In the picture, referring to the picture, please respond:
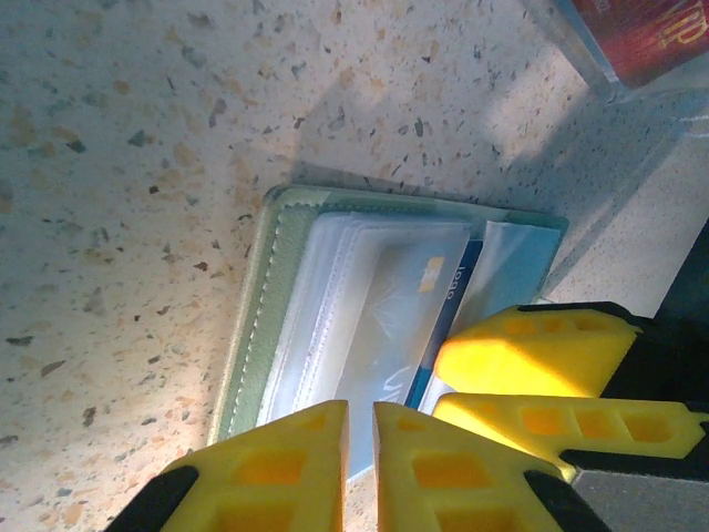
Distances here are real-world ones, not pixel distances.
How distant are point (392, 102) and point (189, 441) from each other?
0.09 meters

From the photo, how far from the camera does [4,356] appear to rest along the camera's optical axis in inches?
2.68

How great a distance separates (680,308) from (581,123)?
0.56 metres

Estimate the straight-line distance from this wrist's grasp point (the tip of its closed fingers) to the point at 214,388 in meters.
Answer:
0.04

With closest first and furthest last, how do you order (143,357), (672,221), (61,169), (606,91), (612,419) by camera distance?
(61,169), (143,357), (612,419), (606,91), (672,221)

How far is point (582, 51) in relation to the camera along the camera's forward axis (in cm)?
14.8

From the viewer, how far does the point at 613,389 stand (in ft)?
0.47

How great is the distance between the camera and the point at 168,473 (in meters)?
0.06

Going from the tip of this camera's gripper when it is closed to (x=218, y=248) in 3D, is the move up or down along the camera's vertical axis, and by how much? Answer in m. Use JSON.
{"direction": "up", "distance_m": 0.038}

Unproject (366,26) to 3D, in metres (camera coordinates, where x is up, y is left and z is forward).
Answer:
(0.049, -0.002, 0.087)

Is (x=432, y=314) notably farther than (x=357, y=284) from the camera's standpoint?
Yes

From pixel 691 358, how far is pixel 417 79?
125 mm

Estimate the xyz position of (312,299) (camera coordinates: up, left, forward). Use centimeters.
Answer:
(-0.8, 1.0, 10.3)

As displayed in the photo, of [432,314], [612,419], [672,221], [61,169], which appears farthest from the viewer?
[672,221]

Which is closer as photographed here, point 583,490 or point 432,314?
point 583,490

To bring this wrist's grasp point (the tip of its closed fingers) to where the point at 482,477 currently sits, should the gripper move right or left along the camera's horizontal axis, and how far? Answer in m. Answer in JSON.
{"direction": "right", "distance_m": 0.018}

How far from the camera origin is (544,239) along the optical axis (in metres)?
0.18

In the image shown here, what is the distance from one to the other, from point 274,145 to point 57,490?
0.263ft

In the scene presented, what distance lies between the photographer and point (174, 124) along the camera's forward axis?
71mm

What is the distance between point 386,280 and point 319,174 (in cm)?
3.7

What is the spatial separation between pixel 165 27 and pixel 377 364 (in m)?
0.10

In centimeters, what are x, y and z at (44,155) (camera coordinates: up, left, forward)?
(1.6, 4.4, 6.1)

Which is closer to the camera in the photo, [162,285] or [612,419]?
[162,285]

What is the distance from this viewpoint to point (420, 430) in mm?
75

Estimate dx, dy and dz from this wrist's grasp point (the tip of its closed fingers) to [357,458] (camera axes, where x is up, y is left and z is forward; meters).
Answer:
(-0.035, 0.000, 0.061)

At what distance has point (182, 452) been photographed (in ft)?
0.34

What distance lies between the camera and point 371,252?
0.11 metres
